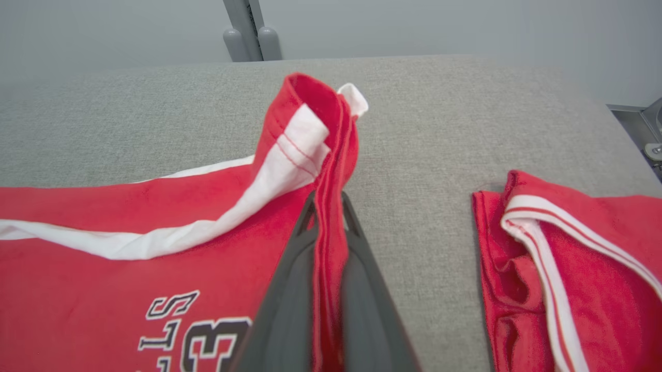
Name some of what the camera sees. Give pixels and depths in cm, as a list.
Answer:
- garment (103,258): 13.4 cm

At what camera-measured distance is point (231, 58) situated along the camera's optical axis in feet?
1.741

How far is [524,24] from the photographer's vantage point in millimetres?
470

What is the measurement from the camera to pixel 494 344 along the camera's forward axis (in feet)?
0.446

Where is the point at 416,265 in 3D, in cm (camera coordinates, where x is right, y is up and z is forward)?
(5.5, -5.2, 15.9)

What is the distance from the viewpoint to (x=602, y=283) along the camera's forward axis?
13.3 cm

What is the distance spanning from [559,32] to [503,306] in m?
0.618

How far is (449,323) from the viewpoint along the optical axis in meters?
0.144

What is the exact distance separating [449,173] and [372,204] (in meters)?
0.066

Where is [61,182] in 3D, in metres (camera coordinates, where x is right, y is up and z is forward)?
(-0.216, 0.000, 0.193)

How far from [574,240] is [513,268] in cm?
4.1

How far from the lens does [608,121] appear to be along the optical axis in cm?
22.5

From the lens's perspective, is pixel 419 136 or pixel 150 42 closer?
pixel 419 136

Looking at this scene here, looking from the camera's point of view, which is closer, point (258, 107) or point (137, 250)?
point (137, 250)

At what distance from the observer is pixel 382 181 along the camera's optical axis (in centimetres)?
18.8

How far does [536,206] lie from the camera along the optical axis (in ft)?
0.473

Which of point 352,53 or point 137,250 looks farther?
point 352,53

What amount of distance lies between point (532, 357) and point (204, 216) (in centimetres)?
19.3
